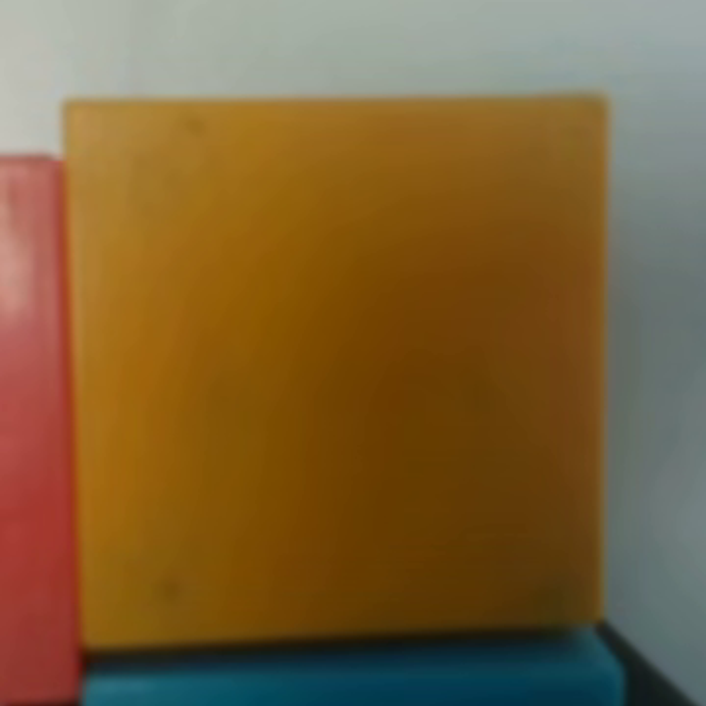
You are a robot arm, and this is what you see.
<question>More than 0.8 inches wide: is that true of the orange block?</question>
<answer>Yes.</answer>
